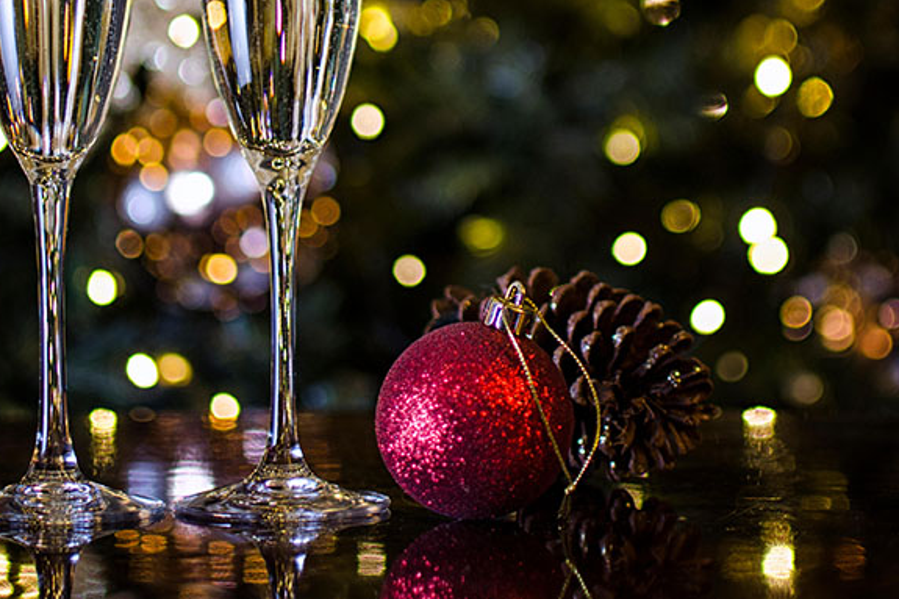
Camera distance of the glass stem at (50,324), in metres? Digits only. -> 0.8
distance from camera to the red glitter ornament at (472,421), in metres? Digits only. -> 0.8
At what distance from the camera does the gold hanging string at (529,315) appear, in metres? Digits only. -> 0.9
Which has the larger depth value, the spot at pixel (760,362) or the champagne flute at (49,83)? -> spot at pixel (760,362)
